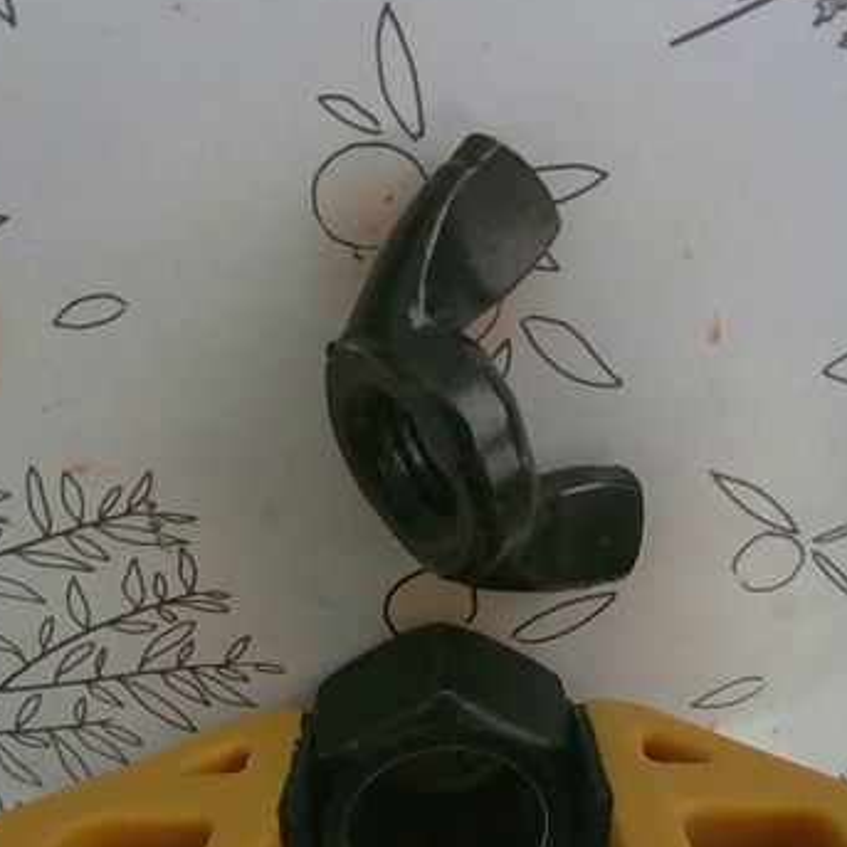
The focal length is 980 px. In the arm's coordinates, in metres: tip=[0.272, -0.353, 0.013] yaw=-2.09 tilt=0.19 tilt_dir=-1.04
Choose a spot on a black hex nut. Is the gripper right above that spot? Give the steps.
Black hex nut: at (440, 732)
Going straight down, the gripper lands at: (446, 760)
Offset right in the image ≈ -0.001 m
Offset up in the image ≈ 0.011 m
Image right, in the arm's axes = (cos(yaw), sin(yaw)) = (cos(-2.09), sin(-2.09)) = (-0.496, -0.868)
Image up, in the arm's axes = (-sin(yaw), cos(yaw)) = (0.868, -0.496)
Move = offset right × image right + offset up × image up = -0.001 × (-0.496, -0.868) + 0.011 × (0.868, -0.496) = (0.010, -0.005) m
New position = tip + move = (0.272, -0.353) + (0.010, -0.005) = (0.282, -0.358) m
Distance to move = √(0.010² + (-0.005)²) = 0.011 m
Lined up (within 0.02 m)? 0.011 < 0.02, so yes
